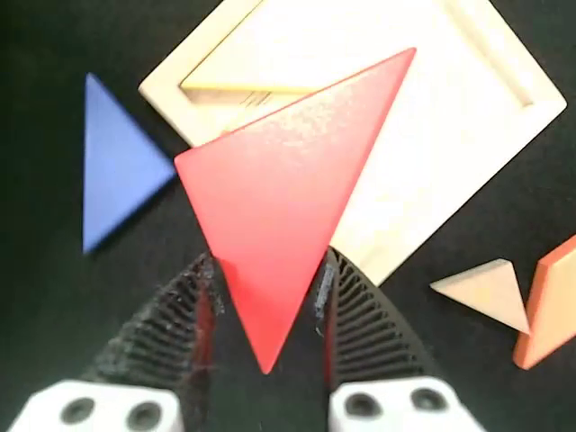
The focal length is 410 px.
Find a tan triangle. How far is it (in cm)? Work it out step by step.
Location: (487, 292)
Opposite edges: (478, 311), (503, 259)
Size in pixels = sqrt((503 - 478)^2 + (311 - 259)^2) = 58 px
Actual size ≈ 2.5 cm
Distance from the camera = focal length * actual size / size in pixels = 410 * 2.5 / 58 = 17.7 cm
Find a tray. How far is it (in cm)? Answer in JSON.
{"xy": [449, 107], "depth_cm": 17.2}
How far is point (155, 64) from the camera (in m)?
0.161
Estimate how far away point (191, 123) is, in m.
0.163
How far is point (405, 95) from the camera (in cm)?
17.0
